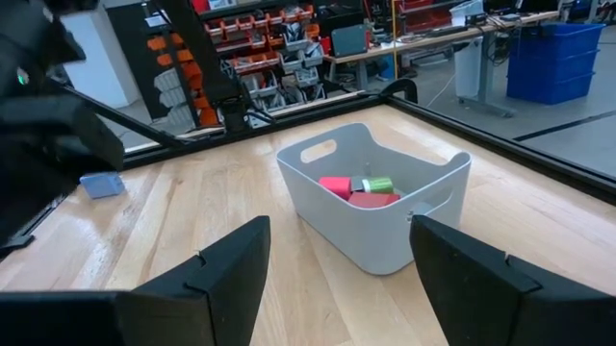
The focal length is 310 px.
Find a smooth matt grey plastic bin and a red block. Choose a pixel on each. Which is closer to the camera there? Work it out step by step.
Smooth matt grey plastic bin: at (367, 232), depth: about 25.8 cm
Red block: at (337, 184), depth: about 39.0 cm
Depths: 25.8 < 39.0
Answer: smooth matt grey plastic bin
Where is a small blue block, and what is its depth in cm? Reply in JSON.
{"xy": [103, 185], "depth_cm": 57.0}
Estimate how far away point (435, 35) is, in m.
2.533
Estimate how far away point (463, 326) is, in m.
0.075
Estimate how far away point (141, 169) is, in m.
0.681
